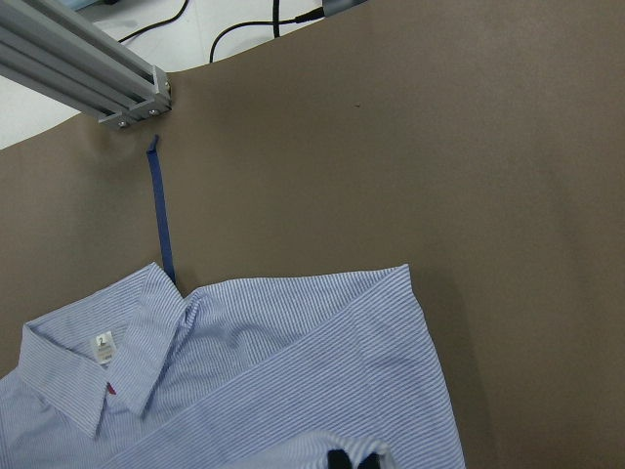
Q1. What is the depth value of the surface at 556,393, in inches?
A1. 10.9in.

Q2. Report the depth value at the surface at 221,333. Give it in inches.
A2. 13.9in.

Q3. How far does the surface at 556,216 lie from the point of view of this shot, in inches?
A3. 11.4in.

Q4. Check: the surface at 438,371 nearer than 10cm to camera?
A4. No.

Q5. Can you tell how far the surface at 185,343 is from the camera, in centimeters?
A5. 36.5cm.

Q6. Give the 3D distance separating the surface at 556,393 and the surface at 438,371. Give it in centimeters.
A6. 7.0cm.

